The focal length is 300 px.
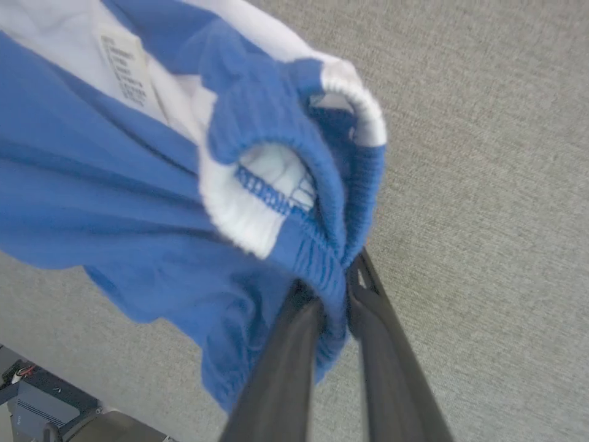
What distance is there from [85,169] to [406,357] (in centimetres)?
12.9

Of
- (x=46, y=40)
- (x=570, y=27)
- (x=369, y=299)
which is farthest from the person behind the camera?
(x=46, y=40)

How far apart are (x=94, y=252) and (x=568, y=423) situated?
212mm

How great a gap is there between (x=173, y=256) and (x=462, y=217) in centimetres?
11.3

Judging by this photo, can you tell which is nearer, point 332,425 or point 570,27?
point 570,27

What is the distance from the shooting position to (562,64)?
4.12 inches

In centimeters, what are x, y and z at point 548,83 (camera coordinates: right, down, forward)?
(9.8, -5.3, 10.6)

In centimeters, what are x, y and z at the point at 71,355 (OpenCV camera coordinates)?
(-11.9, 7.2, 17.2)

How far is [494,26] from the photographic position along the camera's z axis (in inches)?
4.26

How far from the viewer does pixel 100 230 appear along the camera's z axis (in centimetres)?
12.4

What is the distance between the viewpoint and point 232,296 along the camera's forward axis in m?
0.113

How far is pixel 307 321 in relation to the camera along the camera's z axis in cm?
7.1

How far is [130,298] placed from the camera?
128 millimetres

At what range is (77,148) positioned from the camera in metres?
0.123

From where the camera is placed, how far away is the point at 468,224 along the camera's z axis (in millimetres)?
117

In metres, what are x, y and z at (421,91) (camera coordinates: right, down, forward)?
(0.050, -0.051, 0.115)

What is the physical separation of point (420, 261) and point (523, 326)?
0.168ft

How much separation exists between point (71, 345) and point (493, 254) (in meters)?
0.213

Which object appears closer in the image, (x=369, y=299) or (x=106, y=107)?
(x=369, y=299)

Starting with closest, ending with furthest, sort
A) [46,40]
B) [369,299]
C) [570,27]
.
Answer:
[369,299] < [570,27] < [46,40]

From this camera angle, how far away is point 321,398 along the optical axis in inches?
5.54

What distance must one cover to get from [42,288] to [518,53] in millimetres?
247

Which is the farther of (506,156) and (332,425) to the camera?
(332,425)
